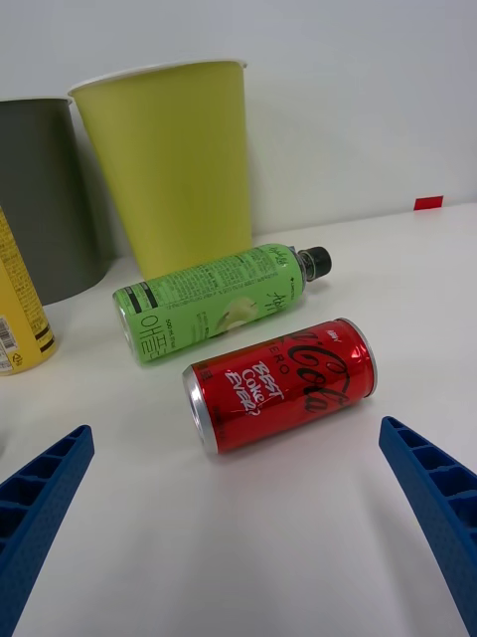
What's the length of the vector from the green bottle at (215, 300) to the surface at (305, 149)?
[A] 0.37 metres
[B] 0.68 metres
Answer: A
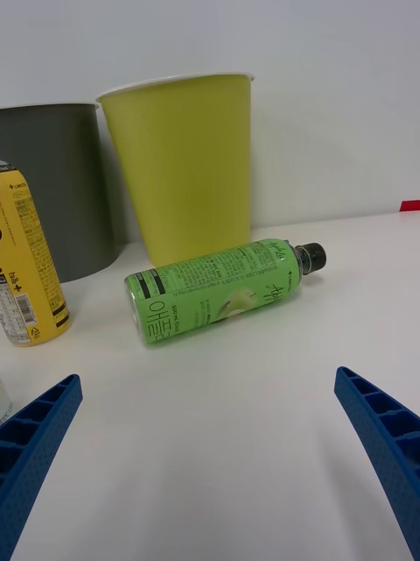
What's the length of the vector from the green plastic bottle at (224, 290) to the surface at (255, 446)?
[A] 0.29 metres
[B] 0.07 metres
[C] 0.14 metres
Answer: C
